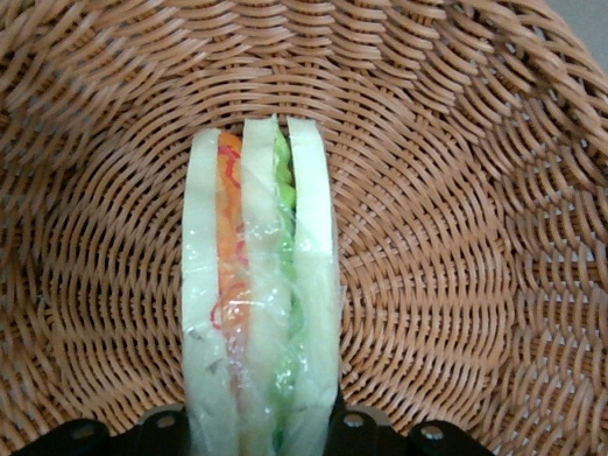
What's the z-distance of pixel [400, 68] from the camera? Looks like 187mm.
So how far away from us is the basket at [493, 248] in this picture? 200mm or so.
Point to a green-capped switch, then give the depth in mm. I can't tell, because I don't see any green-capped switch.
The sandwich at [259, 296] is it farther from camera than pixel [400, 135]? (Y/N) N.
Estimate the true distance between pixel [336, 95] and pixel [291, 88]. Looks like 19mm.
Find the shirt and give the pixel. I can't spot any shirt.
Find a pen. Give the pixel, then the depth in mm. I can't tell, because I don't see any pen.
